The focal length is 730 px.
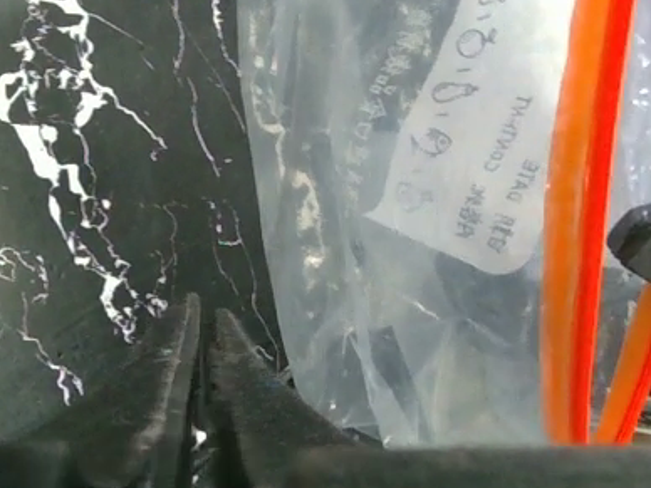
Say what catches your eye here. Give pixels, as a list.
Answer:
- bag (418, 151)

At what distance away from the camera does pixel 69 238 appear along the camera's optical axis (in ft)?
1.012

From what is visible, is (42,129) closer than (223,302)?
Yes

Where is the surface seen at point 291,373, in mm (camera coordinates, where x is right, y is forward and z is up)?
(-22, 438, -77)

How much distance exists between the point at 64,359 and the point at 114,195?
7.8 centimetres

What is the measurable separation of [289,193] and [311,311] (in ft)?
0.230

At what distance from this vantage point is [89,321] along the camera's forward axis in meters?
0.322

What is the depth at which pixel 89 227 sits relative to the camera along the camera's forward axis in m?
0.316

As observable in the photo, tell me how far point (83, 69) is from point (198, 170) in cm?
8.2

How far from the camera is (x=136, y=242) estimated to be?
1.109 ft

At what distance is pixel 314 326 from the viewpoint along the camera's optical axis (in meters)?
0.430

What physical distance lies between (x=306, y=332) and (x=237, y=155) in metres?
0.116

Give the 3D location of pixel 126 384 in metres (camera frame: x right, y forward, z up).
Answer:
(-0.026, 0.094, -0.019)

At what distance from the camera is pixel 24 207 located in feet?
0.951

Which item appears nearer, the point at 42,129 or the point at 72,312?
the point at 42,129

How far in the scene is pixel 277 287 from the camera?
1.386ft

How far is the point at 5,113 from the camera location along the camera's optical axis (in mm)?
279

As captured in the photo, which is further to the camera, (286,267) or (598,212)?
(286,267)
